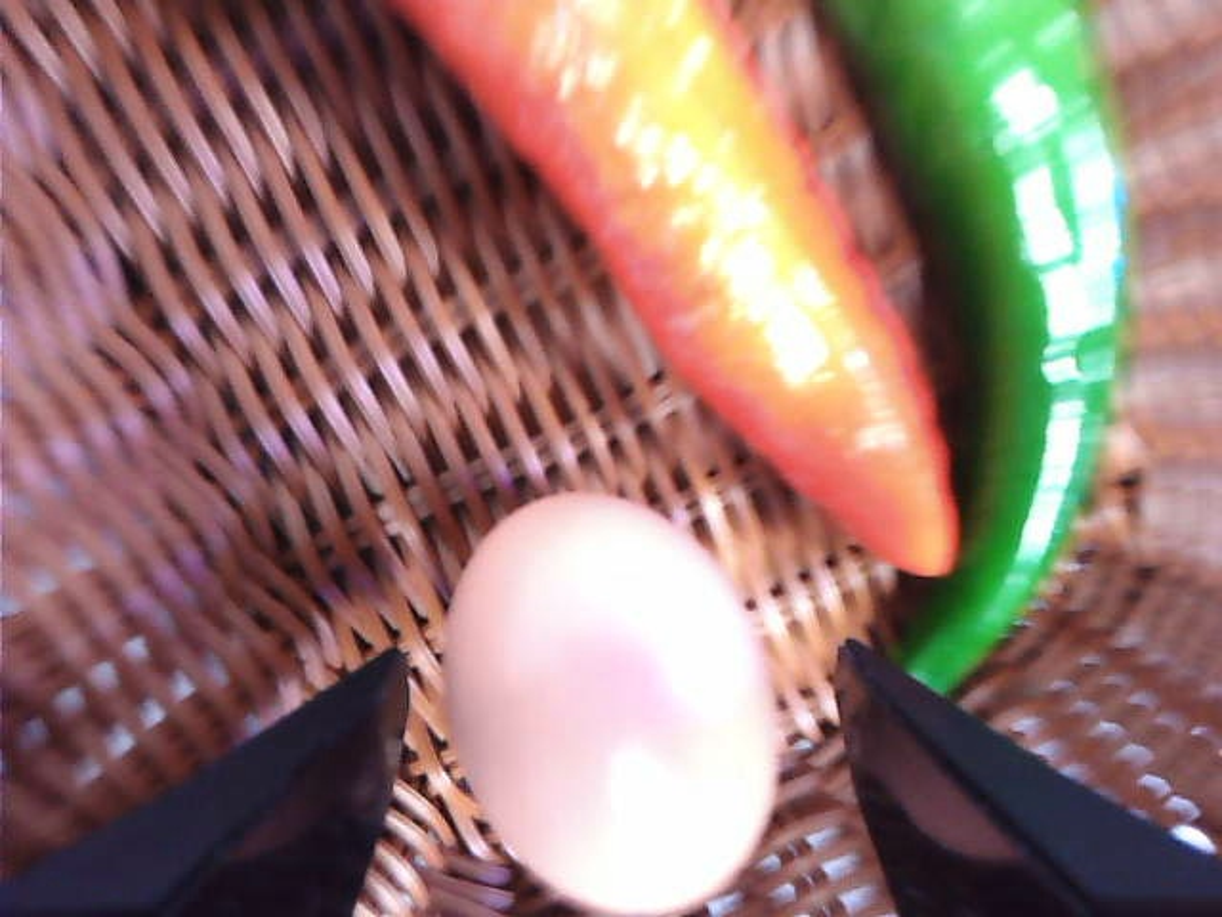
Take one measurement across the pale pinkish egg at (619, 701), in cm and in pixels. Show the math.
Actual size ~ 4.4 cm
Edge pixels: (467, 775), (756, 636)
Size in pixels = sqrt((756 - 467)**2 + (775 - 636)**2) = 321 px
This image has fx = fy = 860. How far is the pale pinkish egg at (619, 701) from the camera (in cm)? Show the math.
Depth = focal length * actual size / size in pixels = 860 * 4.4 / 321 = 11.8 cm
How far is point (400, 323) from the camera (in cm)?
13.2
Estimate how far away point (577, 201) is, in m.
0.111
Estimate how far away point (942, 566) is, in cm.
14.1
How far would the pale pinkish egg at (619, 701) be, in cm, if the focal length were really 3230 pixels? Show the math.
Depth = focal length * actual size / size in pixels = 3230 * 4.4 / 321 = 44.3 cm
